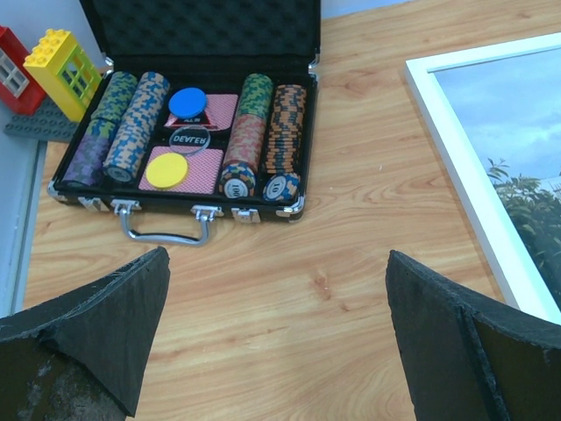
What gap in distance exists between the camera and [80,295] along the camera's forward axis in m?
0.095

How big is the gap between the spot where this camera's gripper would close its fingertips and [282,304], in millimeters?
243

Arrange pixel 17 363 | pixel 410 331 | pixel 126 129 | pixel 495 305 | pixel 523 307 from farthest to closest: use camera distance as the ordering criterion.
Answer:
1. pixel 126 129
2. pixel 523 307
3. pixel 410 331
4. pixel 495 305
5. pixel 17 363

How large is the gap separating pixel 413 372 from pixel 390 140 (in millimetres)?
384

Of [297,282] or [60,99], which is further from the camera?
[60,99]

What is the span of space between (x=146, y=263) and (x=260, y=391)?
0.266m

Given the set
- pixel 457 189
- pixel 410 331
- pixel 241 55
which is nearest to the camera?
pixel 410 331

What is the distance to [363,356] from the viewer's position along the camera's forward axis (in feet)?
1.142

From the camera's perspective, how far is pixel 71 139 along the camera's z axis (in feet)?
1.675

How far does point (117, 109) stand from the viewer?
483 millimetres

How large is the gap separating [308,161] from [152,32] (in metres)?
0.276

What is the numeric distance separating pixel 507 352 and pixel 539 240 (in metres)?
0.371

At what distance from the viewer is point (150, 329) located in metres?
0.128

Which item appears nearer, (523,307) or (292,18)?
(523,307)

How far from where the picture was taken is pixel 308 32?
46.8cm

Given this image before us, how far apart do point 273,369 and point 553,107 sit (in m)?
0.444

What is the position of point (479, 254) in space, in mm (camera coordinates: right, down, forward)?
(203, 45, 384)

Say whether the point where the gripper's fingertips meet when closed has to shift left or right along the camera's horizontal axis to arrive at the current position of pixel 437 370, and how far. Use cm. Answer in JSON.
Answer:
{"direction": "right", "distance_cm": 4.4}

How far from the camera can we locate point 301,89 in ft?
1.542

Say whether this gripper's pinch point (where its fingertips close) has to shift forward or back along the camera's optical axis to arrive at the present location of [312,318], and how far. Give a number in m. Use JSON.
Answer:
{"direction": "forward", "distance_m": 0.221}

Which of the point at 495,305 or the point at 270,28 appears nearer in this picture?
the point at 495,305

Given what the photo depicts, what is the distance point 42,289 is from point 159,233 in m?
0.143

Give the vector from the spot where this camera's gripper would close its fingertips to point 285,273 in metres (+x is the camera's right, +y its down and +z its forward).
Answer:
(0.007, 0.047, 0.247)

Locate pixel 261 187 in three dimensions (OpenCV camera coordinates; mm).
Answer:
(-21, -26, 432)

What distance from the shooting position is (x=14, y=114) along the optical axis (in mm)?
549

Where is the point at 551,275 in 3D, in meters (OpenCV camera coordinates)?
(0.257, 0.062, 0.356)

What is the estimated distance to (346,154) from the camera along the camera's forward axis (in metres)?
0.462
